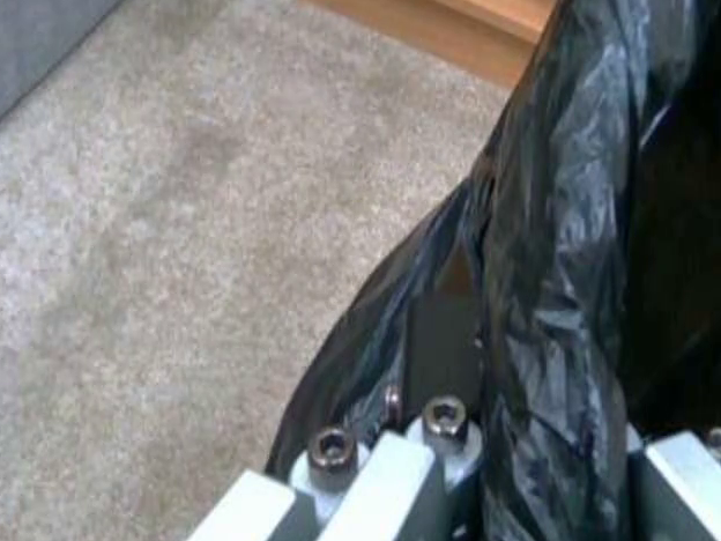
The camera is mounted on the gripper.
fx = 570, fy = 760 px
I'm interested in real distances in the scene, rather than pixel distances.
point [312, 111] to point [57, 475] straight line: 32.4 centimetres
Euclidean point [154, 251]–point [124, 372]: 8.5 centimetres
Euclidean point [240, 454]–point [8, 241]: 22.4 centimetres
